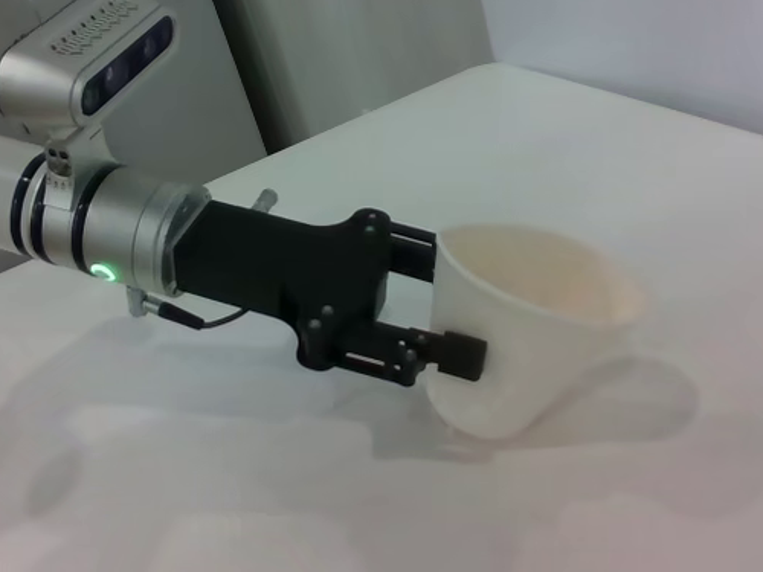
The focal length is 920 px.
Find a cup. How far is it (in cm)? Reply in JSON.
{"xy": [530, 328], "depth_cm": 38.0}
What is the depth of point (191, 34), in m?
2.223
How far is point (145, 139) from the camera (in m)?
2.218
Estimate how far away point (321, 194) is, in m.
0.731
